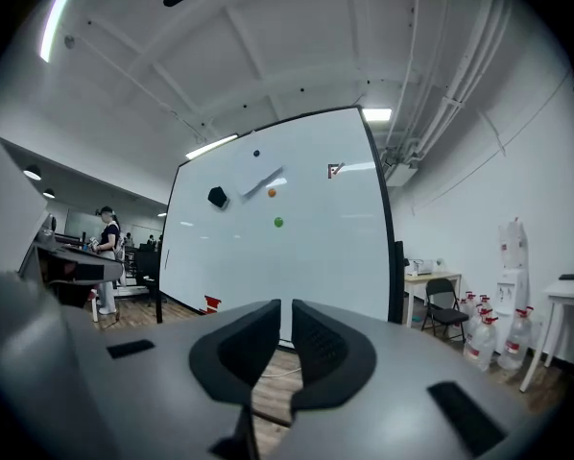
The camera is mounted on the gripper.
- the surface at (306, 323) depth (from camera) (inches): 3.5
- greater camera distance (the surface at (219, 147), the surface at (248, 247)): surface at (219, 147)
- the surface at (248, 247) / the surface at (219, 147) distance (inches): 25.2
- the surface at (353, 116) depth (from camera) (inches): 18.7
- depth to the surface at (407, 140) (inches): 82.9
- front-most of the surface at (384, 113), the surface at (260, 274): surface at (260, 274)
